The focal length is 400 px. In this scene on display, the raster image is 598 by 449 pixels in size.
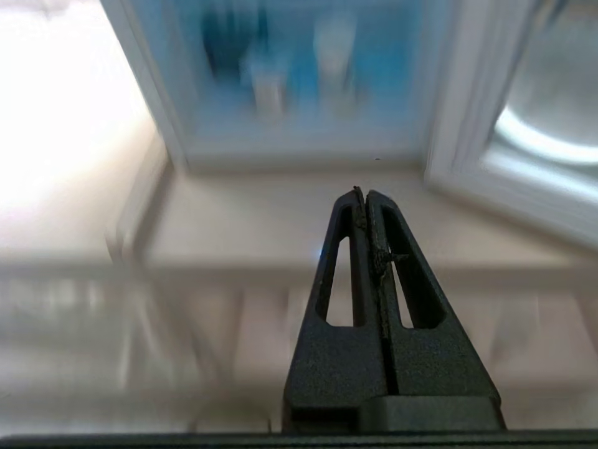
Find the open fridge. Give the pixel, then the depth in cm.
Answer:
[304,82], 57.6 cm

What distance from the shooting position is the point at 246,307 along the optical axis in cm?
99.5

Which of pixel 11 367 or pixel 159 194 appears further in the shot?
pixel 11 367

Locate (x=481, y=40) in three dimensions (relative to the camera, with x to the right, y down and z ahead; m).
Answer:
(0.162, -0.164, 0.349)

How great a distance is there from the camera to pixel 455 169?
0.470 meters

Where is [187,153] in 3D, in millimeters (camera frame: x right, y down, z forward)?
(-150, -96, 570)

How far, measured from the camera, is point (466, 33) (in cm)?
35.4

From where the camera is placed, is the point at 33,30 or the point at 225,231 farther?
the point at 33,30

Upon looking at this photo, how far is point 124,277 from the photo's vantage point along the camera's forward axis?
563 mm

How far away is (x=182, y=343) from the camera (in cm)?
91.4

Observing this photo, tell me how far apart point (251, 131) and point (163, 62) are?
0.434 feet

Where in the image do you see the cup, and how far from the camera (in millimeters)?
(335,57), 503 millimeters

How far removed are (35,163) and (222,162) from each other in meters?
0.286

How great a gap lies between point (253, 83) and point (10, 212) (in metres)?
0.368

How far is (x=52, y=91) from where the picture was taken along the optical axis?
74.2 cm

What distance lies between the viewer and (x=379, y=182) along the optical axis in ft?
1.787

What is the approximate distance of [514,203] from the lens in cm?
46.0

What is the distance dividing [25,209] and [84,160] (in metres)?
0.103
